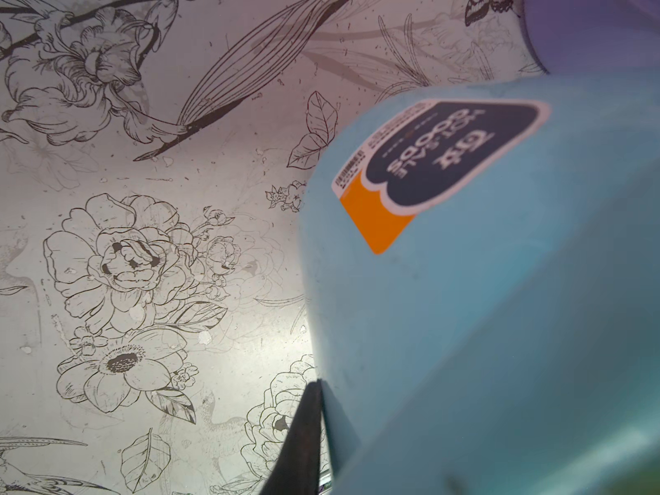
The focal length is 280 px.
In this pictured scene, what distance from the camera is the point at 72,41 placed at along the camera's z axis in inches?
7.93

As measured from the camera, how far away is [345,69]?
245 mm

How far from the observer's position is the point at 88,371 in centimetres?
23.8

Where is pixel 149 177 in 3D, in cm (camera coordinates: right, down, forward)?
(-14.4, -5.2, 22.5)

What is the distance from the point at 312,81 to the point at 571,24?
0.23 metres

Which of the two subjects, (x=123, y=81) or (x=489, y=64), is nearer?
(x=123, y=81)

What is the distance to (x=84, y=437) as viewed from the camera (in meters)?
0.25

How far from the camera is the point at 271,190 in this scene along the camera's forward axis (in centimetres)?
24.7

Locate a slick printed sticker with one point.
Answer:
(437, 171)

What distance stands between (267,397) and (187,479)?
102 millimetres

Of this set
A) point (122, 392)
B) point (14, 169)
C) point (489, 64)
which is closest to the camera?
point (14, 169)

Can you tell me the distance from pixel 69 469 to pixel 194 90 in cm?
31.9

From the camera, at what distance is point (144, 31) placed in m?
0.21

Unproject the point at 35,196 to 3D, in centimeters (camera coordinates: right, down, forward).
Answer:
(-21.9, -3.6, 21.1)

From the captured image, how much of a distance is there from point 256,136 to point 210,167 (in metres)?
0.04

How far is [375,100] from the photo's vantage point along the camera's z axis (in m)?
0.26

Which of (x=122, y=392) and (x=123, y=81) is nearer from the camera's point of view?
(x=123, y=81)

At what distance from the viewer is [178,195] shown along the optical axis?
0.23 meters
